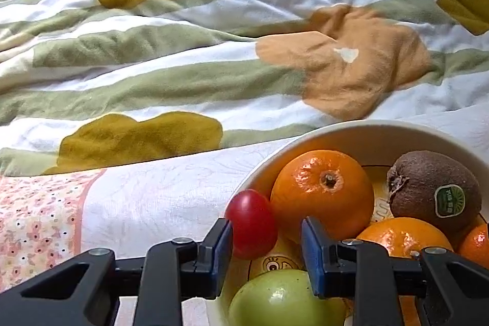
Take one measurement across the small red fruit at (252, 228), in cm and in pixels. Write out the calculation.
Actual size ~ 3.8 cm
Edge pixels: (244, 190), (259, 257)
Size in the image = sqrt((259 - 244)**2 + (257 - 190)**2) = 69 px
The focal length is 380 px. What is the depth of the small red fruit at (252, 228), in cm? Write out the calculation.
Depth = focal length * actual size / size in the image = 380 * 3.8 / 69 = 20.9 cm
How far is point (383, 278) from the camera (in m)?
0.084
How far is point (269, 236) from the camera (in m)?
0.202
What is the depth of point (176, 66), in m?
0.574
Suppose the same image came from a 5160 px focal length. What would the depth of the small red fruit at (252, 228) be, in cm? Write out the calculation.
Depth = focal length * actual size / size in the image = 5160 * 3.8 / 69 = 284.2 cm
